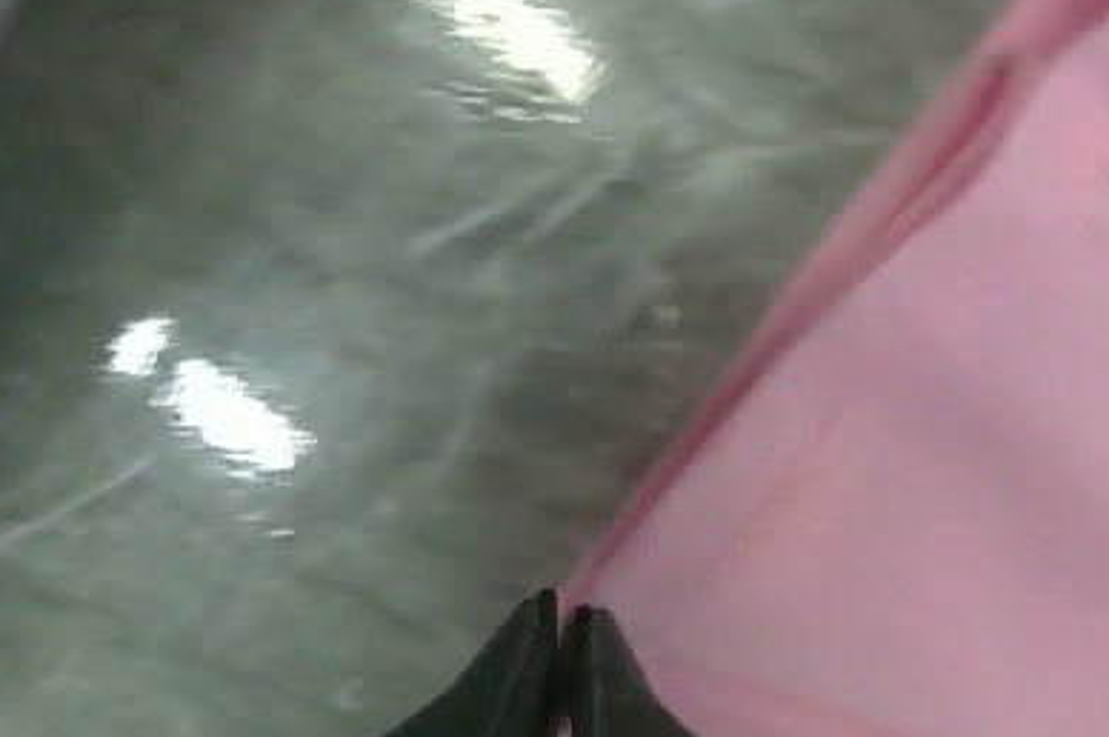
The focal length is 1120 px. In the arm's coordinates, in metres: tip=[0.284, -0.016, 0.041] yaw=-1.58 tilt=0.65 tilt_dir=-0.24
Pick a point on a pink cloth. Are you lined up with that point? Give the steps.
Pink cloth: at (1093, 515)
Where the gripper would land if lowered vertically: (541, 559)
Gap right in the picture ≈ 0.088 m
Gap up in the picture ≈ 0.008 m
Picture right, in the arm's axes = (cos(yaw), sin(yaw)) = (cos(-1.58), sin(-1.58)) = (-0.009, -1.000)
Picture up, in the arm's axes = (-sin(yaw), cos(yaw)) = (1.000, -0.009)
Move = gap right × picture right + gap up × picture up = 0.088 × (-0.009, -1.000) + 0.008 × (1.000, -0.009) = (0.007, -0.088) m
New position = tip + move = (0.284, -0.016) + (0.007, -0.088) = (0.291, -0.104) m
Distance to move = √(0.007² + (-0.088)²) = 0.088 m
Lined up (within 0.02 m)? 0.088 ≥ 0.02, so no
